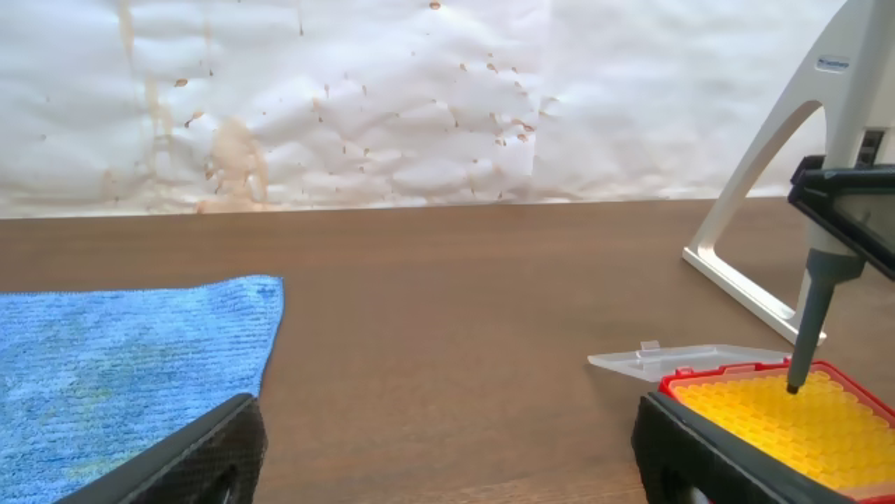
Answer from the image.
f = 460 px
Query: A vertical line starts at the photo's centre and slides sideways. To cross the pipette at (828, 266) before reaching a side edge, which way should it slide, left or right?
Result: right
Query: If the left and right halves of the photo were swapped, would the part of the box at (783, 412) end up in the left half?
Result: yes
